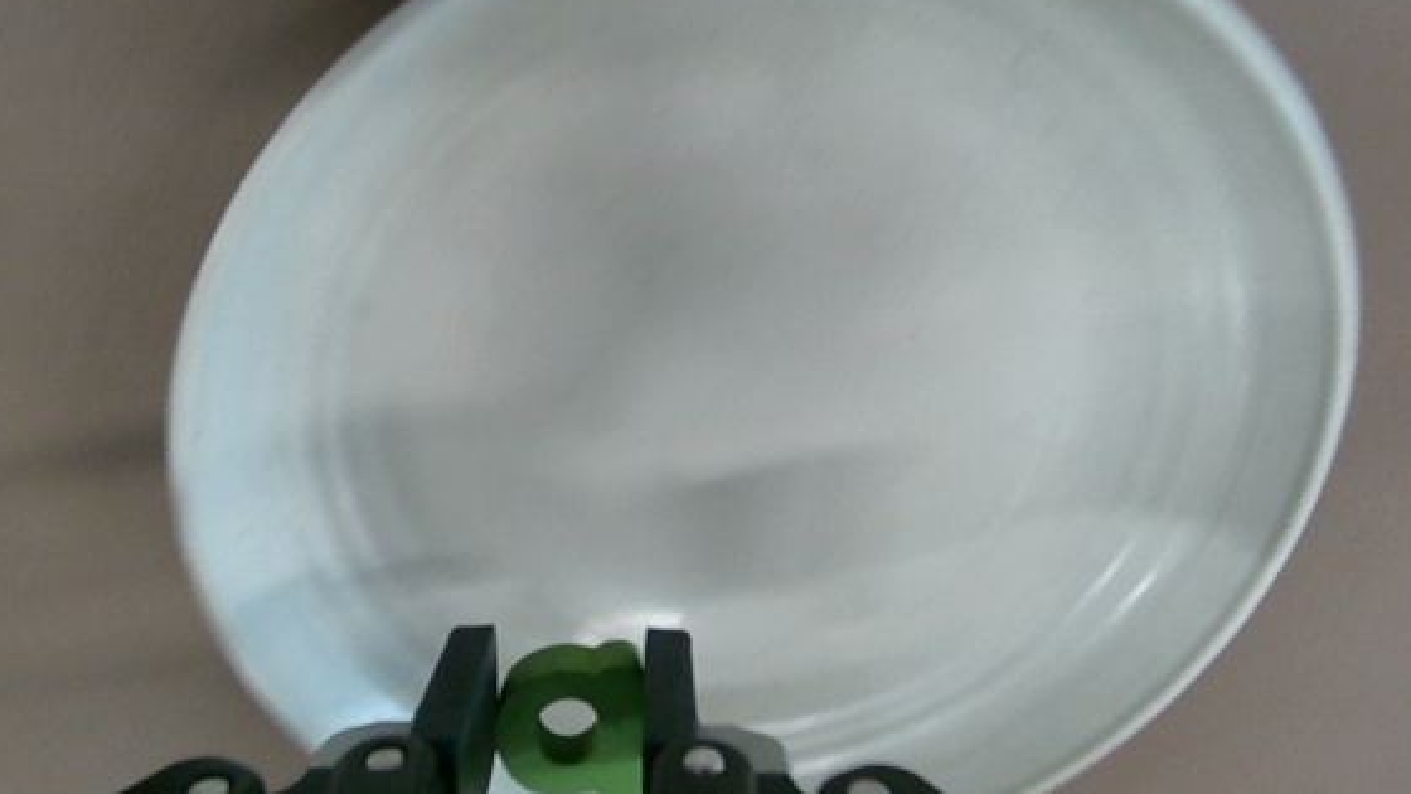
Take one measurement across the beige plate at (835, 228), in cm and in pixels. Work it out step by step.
Real size ≈ 18.6 cm
Edges: (204, 260), (1351, 383)
Apparent size = √((1351 − 204)² + (383 − 260)²) = 1154 px
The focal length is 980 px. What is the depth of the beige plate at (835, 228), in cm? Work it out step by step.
Depth = focal length × real size / apparent size = 980 × 18.6 / 1154 = 15.8 cm
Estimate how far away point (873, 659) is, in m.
0.212
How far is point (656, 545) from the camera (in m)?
0.195
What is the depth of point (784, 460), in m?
0.189
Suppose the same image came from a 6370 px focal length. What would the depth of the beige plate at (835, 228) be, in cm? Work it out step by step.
Depth = focal length × real size / apparent size = 6370 × 18.6 / 1154 = 102.7 cm
